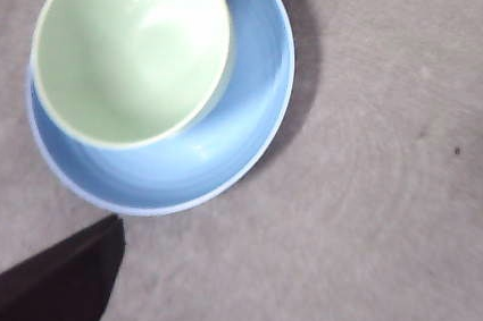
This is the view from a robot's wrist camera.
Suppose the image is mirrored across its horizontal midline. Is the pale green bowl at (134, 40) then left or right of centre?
left
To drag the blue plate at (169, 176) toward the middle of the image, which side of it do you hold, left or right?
right
